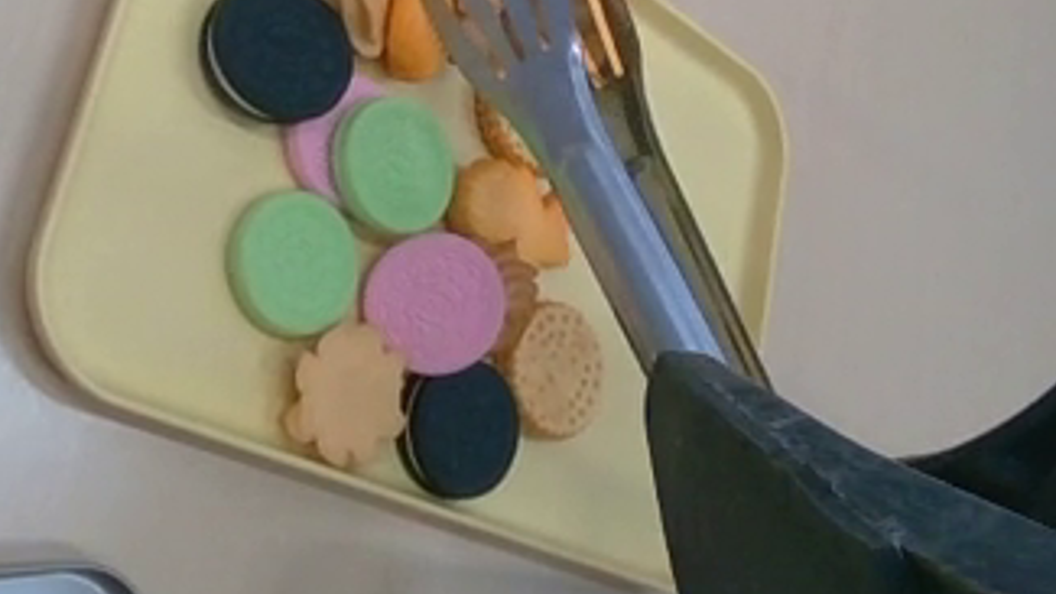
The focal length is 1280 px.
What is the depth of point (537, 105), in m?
0.357
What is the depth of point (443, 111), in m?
0.436
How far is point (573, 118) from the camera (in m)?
0.352
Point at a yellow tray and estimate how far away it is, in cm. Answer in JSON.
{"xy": [134, 309], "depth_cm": 35.8}
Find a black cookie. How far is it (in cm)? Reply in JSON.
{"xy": [277, 60], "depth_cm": 38.0}
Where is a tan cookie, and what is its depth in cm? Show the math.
Location: (553, 368)
Endpoints: (552, 303), (552, 436)
Size in the image = 436 − 303 = 133 px
True size ≈ 4.6 cm
Depth = focal length × true size / size in the image = 1280 × 4.6 / 133 = 44.3 cm
